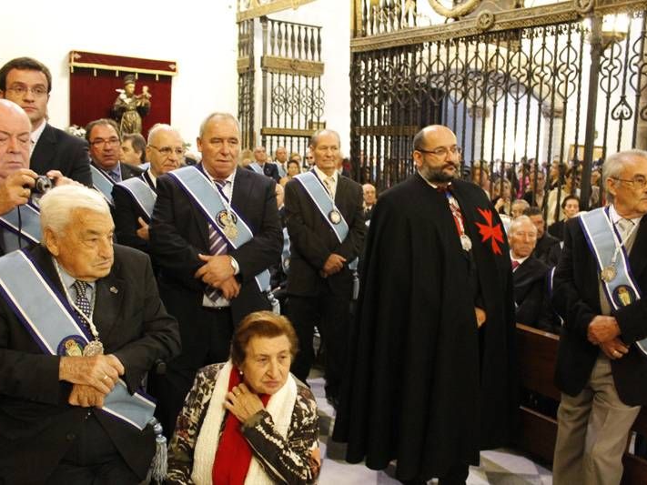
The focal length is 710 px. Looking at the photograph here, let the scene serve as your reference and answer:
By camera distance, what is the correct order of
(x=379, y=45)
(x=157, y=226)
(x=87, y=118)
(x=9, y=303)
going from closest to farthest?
(x=9, y=303), (x=157, y=226), (x=379, y=45), (x=87, y=118)

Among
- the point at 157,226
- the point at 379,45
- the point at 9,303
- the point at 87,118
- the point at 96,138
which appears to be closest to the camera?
the point at 9,303

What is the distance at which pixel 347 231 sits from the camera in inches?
172

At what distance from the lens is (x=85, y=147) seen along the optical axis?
3.00 metres

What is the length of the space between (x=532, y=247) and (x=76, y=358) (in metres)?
2.74

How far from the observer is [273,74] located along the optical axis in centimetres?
1193

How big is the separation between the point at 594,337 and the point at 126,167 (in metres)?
3.14

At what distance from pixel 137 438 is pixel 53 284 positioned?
56 centimetres

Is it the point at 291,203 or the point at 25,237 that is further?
the point at 291,203

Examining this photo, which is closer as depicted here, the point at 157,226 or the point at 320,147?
the point at 157,226

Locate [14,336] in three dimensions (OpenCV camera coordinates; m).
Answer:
(-0.92, 0.28, 2.11)

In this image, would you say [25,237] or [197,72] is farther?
[197,72]

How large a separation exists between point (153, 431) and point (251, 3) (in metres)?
9.97

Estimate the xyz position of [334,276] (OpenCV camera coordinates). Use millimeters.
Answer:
(66, 203, 4278)

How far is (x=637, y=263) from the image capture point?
2.84 metres

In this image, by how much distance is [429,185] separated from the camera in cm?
331

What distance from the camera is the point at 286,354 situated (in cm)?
213

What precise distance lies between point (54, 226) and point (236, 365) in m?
0.69

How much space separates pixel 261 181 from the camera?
11.2 ft

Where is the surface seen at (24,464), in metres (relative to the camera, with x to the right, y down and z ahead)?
(-0.88, 0.65, 2.07)

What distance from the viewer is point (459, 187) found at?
11.1ft

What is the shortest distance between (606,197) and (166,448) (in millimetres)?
2112

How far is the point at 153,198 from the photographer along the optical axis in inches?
145
